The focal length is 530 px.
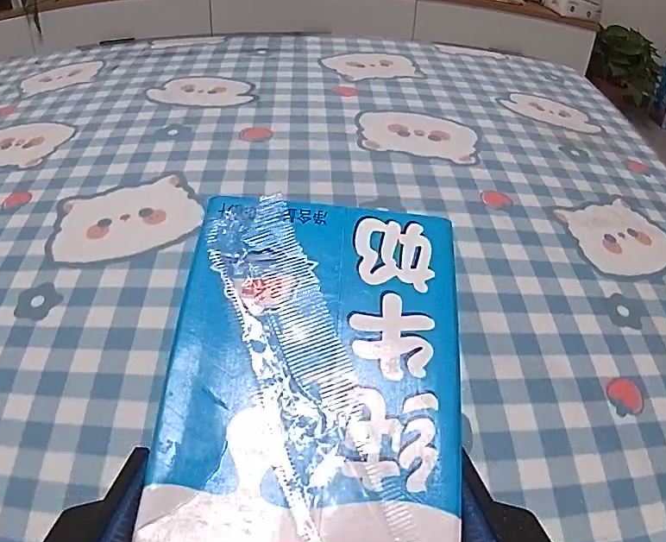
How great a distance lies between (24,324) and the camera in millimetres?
256

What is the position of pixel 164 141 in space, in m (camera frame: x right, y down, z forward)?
(-0.132, -0.104, 0.399)

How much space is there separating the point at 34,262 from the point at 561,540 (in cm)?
32.1

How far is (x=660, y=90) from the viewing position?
1688 millimetres

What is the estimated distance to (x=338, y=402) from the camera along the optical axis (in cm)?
10.7

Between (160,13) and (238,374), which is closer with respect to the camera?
(238,374)

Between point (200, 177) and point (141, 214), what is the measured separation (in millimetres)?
54

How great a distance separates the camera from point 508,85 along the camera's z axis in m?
0.538

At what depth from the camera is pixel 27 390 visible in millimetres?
225

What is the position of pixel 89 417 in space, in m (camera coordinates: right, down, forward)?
(-0.111, 0.065, 0.218)

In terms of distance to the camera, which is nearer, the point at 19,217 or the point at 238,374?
the point at 238,374

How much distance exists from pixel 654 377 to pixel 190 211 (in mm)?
298

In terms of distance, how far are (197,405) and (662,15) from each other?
2190 millimetres

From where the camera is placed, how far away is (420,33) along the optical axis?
56.37 inches

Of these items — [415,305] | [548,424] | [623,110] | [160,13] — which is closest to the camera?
[415,305]

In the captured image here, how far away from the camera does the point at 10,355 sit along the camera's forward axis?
239 millimetres

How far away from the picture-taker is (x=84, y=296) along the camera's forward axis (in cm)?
27.4

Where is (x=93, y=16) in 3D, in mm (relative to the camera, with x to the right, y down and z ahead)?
(-685, -768, 1329)

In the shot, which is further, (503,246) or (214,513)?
(503,246)

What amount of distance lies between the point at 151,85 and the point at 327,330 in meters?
0.459

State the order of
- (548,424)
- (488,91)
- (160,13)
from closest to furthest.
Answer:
(548,424) → (488,91) → (160,13)

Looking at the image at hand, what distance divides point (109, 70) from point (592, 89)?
56.2 cm

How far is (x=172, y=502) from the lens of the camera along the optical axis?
0.301ft
